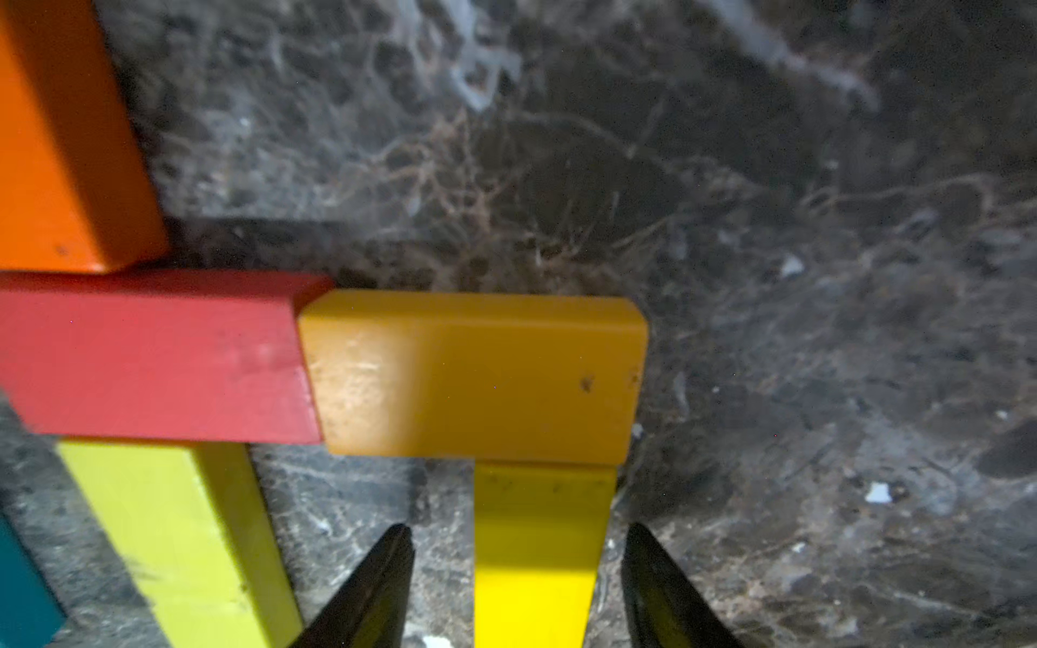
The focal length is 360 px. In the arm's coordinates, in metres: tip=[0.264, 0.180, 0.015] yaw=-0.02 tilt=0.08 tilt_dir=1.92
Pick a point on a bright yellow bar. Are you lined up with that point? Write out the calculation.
Bright yellow bar: at (539, 555)
Going straight down, the gripper lands at: (515, 538)
Error right in the picture ≈ 0.006 m
Error up in the picture ≈ 0.007 m, ignoring height (the point only appears below the landing spot because of the viewpoint)
Picture right, in the arm's axes = (cos(yaw), sin(yaw)) = (cos(-0.02), sin(-0.02)) = (1.000, -0.020)
Picture up, in the arm's axes = (-sin(yaw), cos(yaw)) = (0.020, 1.000)
Move = error right · picture right + error up · picture up = 0.006 · (1.000, -0.020) + 0.007 · (0.020, 1.000) = (0.006, 0.007) m
New position = tip + move = (0.264, 0.180) + (0.006, 0.007) = (0.270, 0.187) m
Length of the move = √(0.006² + 0.007²) = 0.009 m
Lined up (within 0.02 m)? 0.009 < 0.02, so yes
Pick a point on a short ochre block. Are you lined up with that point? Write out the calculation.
Short ochre block: at (477, 376)
Going straight down, the gripper lands at: (515, 538)
Error right in the picture ≈ -0.007 m
Error up in the picture ≈ 0.050 m
Picture right, in the arm's axes = (cos(yaw), sin(yaw)) = (cos(-0.02), sin(-0.02)) = (1.000, -0.020)
Picture up, in the arm's axes = (-sin(yaw), cos(yaw)) = (0.020, 1.000)
Move = error right · picture right + error up · picture up = -0.007 · (1.000, -0.020) + 0.050 · (0.020, 1.000) = (-0.006, 0.050) m
New position = tip + move = (0.264, 0.180) + (-0.006, 0.050) = (0.258, 0.230) m
Length of the move = √((-0.006)² + 0.050²) = 0.050 m
Lined up (within 0.02 m)? 0.050 ≥ 0.02, so no
